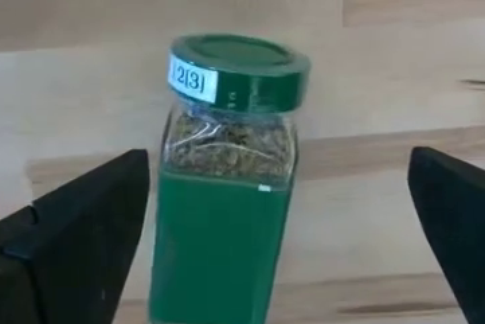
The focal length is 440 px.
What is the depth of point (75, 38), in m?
0.163
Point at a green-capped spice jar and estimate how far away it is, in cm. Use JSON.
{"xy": [225, 200], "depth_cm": 13.6}
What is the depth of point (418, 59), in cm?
16.5
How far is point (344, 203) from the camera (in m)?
0.187
